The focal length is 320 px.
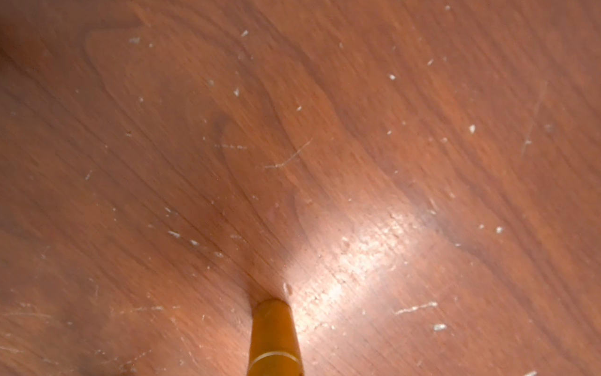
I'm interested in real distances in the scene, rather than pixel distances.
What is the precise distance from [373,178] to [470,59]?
2.02 inches

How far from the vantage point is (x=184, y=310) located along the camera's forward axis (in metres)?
0.13

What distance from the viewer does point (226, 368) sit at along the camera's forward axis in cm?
13.7

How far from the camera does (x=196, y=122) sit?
0.385 ft

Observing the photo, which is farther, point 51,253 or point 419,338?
point 419,338

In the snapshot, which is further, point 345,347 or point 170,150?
point 345,347

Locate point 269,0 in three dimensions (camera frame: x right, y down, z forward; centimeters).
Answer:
(-1.1, -5.8, 11.4)

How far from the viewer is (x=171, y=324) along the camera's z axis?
5.11 inches

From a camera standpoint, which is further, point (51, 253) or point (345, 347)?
point (345, 347)

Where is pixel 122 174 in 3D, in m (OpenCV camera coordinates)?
(-0.069, -0.005, 0.117)

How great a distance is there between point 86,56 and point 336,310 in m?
0.13

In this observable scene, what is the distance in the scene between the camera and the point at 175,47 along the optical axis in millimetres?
112

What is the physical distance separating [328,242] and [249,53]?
74 millimetres

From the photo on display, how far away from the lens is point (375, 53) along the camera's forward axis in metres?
0.12

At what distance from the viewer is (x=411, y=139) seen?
0.13 metres

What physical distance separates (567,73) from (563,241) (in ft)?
0.21

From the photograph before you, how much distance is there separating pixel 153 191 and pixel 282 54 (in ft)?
0.22

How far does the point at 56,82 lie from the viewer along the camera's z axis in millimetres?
109

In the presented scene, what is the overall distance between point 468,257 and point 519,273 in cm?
2.5

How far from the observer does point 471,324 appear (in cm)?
14.7

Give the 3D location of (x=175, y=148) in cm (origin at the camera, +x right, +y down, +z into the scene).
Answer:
(-4.8, -1.3, 11.8)
